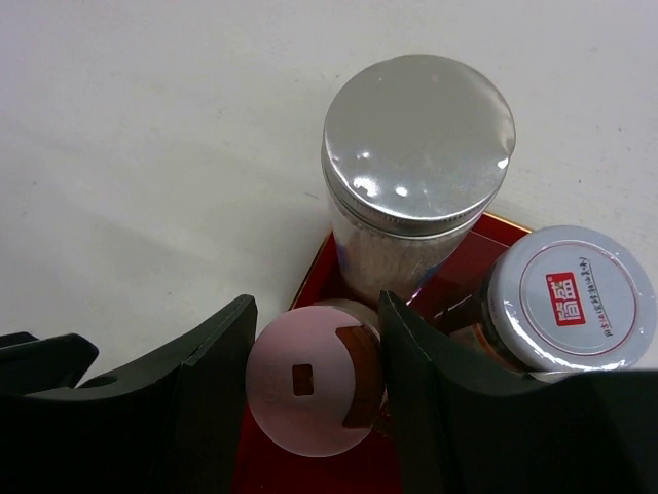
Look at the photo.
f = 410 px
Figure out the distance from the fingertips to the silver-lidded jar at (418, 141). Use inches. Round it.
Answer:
3 inches
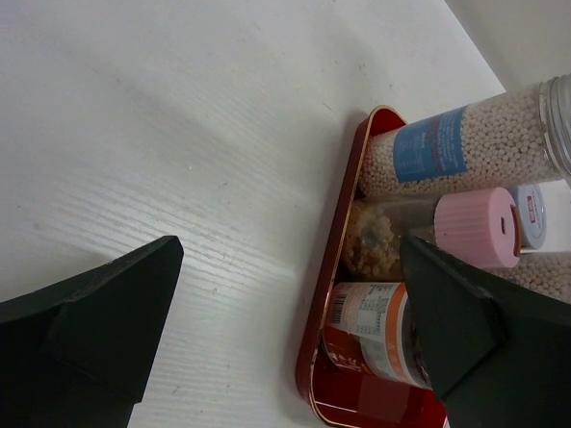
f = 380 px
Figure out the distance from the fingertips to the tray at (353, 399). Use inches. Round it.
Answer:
7 inches
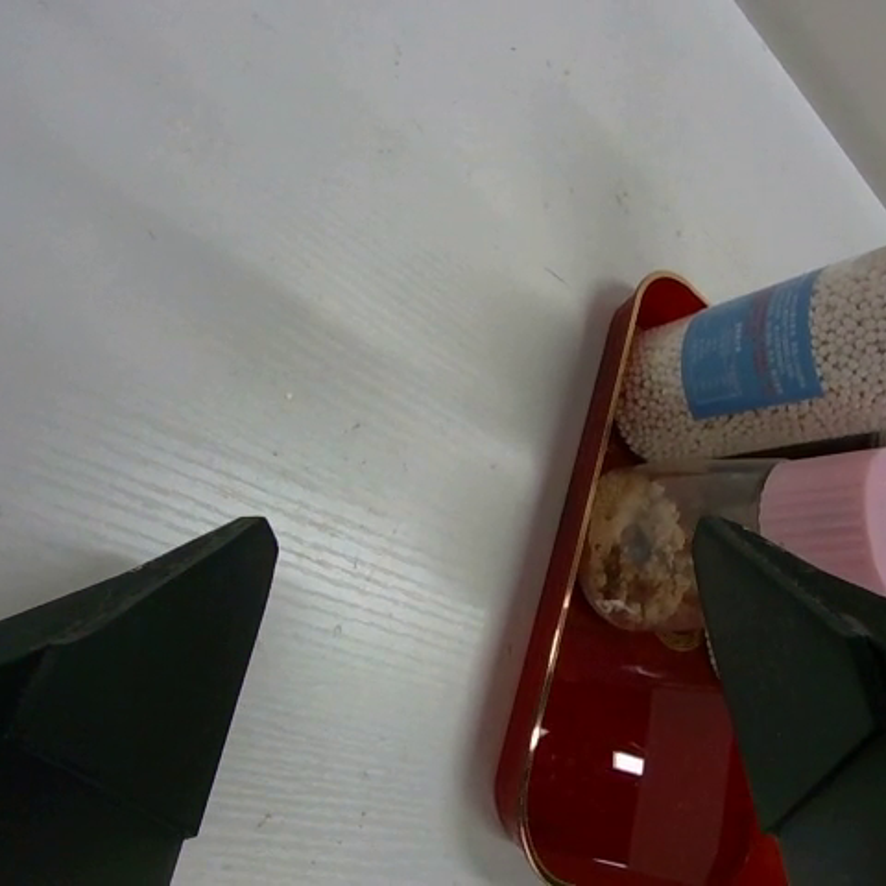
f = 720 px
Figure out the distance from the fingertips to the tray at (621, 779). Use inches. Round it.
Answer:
7 inches
